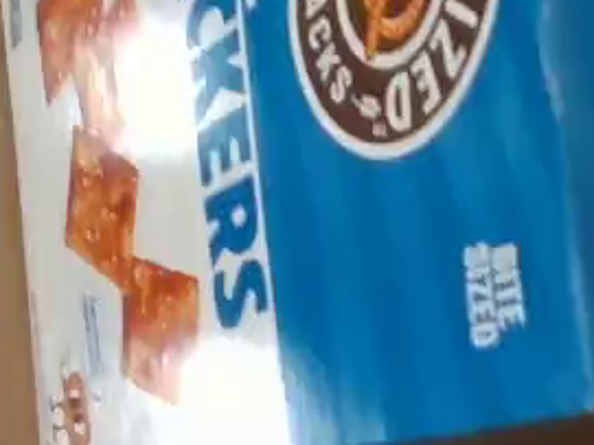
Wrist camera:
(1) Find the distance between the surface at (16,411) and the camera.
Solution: 13 inches from the camera.
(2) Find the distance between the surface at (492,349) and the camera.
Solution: 7 inches from the camera.
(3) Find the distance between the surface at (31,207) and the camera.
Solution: 13 inches from the camera.
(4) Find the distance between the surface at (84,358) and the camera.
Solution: 12 inches from the camera.
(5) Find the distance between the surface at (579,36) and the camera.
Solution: 6 inches from the camera.
